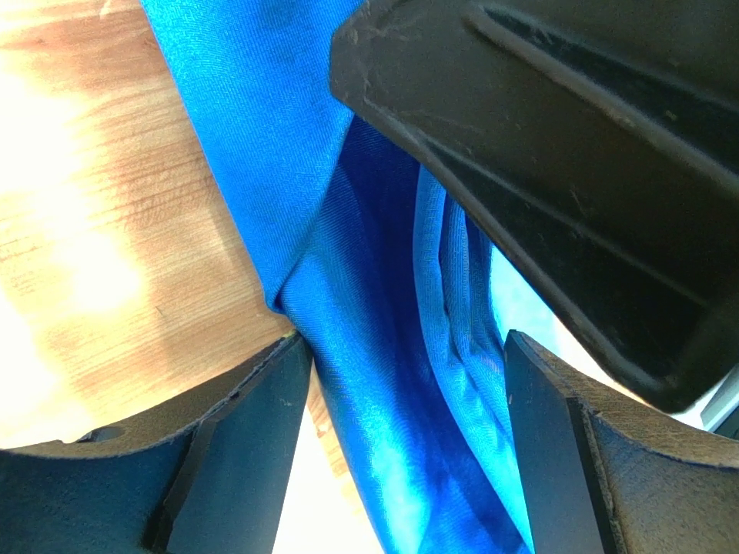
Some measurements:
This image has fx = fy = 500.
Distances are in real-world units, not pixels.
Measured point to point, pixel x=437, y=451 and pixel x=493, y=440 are 20 millimetres apart.
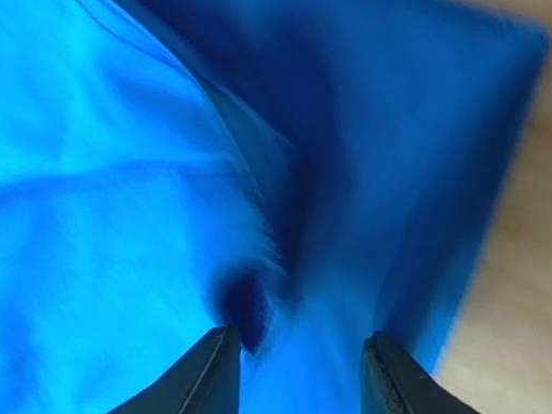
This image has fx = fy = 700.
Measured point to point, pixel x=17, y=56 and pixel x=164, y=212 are 59 millimetres apart.
